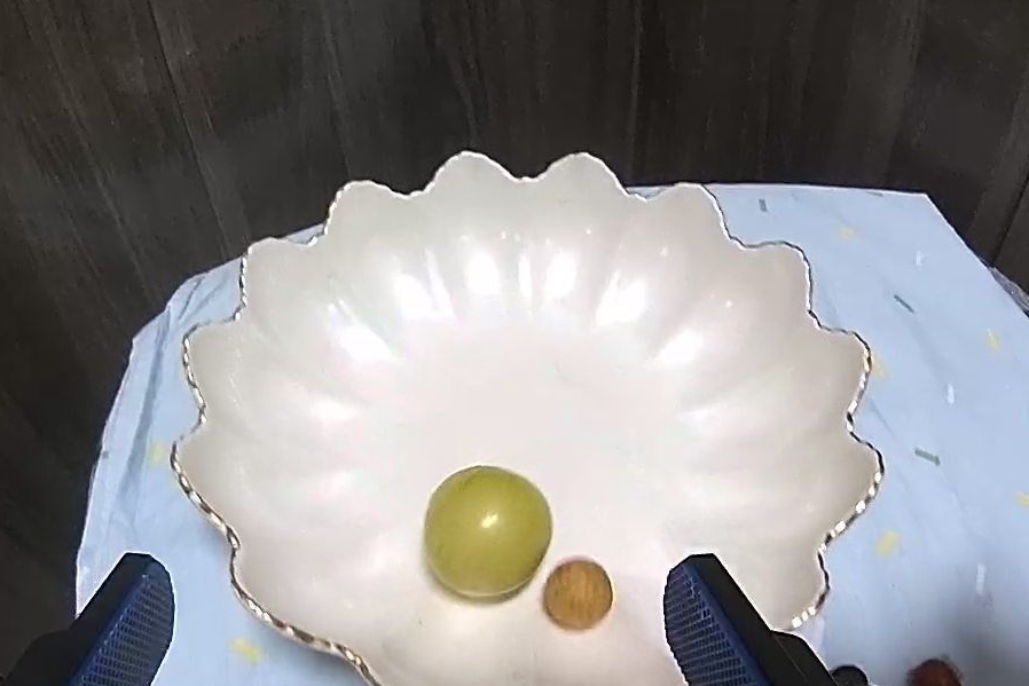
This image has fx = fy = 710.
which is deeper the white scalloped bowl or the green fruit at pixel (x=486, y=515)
the white scalloped bowl

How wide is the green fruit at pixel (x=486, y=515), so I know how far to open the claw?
1.8 inches

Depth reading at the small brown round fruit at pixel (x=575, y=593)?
9.6 inches

